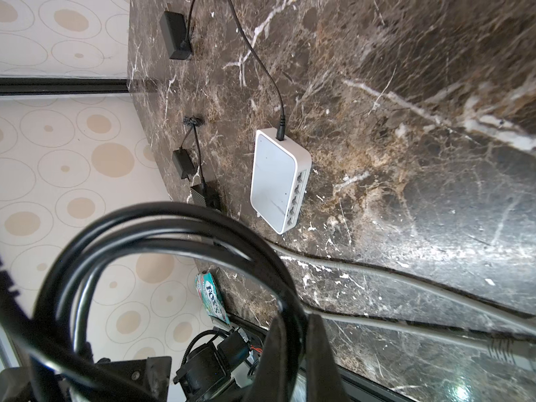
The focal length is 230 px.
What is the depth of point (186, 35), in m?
0.334
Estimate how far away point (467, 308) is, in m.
0.165
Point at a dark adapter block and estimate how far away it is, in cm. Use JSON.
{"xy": [172, 21], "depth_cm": 32.7}
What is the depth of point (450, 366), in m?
0.189
